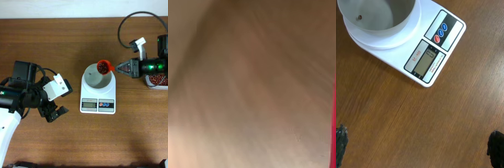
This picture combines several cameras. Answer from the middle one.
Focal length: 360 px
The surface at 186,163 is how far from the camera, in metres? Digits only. 0.707
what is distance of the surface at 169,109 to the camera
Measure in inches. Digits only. 36.3
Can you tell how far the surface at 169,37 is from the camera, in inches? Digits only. 37.9
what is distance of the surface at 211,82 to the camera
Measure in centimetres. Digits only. 74.7
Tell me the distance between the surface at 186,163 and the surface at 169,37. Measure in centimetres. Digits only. 37.4
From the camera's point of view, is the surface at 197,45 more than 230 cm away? nope
